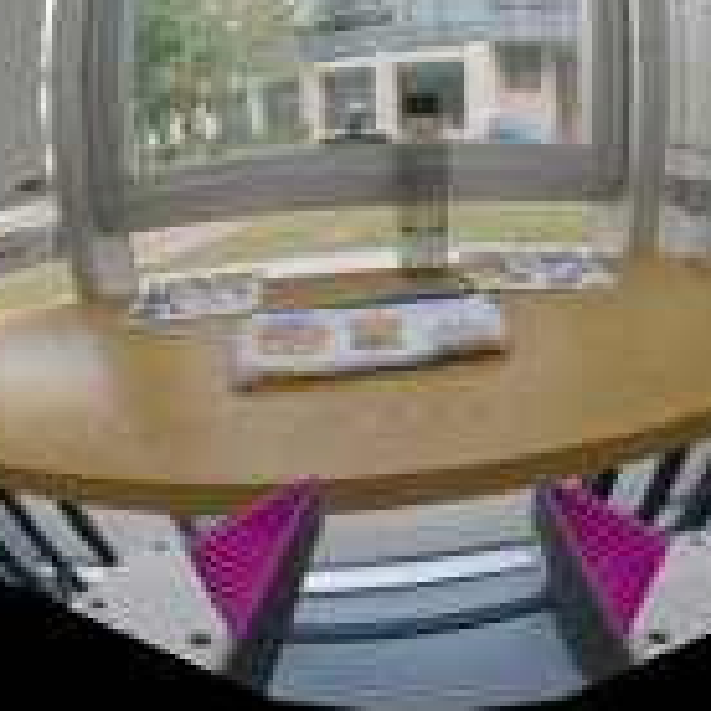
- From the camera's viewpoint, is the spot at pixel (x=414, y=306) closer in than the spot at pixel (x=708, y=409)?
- No.
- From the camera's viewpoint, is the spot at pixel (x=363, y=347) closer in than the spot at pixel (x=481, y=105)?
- Yes.
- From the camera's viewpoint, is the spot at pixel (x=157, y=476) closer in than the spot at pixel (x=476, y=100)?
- Yes.
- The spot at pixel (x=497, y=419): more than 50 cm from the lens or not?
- No.
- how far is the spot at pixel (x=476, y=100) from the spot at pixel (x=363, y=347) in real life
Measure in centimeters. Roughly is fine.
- 45 cm.
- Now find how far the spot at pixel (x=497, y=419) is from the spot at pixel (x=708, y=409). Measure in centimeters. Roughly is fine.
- 16 cm.
